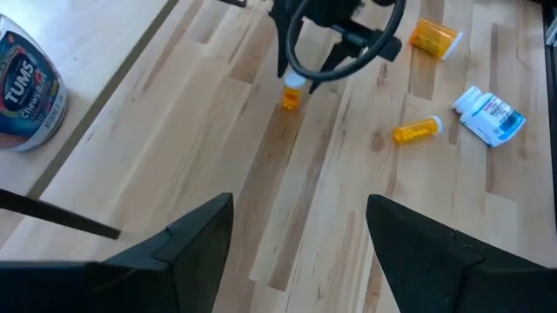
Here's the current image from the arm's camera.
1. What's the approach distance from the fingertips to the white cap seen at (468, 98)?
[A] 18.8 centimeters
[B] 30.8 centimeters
[B]
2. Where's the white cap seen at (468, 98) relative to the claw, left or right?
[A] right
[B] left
[A]
